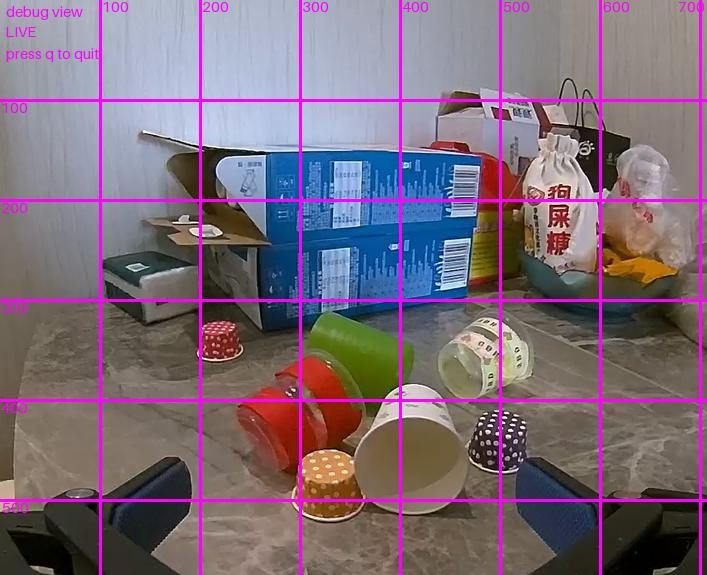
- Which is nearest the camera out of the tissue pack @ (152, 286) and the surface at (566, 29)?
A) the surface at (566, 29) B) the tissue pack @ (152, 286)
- B
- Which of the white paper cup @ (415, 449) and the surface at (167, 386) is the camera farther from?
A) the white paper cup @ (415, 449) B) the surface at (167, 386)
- B
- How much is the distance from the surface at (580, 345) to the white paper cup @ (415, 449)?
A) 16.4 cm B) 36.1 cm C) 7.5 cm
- B
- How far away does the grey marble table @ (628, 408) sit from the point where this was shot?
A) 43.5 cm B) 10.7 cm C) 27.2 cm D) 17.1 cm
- A
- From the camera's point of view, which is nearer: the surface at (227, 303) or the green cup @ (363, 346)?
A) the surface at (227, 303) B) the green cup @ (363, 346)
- B
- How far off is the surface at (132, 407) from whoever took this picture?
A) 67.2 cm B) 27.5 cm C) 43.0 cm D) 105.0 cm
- C
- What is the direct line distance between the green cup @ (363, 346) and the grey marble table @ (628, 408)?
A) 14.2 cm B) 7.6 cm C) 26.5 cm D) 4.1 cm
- C
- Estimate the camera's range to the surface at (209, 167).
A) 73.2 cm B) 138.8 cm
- A
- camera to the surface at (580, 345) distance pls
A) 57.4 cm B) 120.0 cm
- A
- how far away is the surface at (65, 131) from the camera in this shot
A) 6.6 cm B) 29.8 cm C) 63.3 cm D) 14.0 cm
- C
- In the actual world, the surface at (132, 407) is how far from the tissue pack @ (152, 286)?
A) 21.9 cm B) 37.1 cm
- A
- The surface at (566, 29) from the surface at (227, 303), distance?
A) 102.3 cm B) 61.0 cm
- A
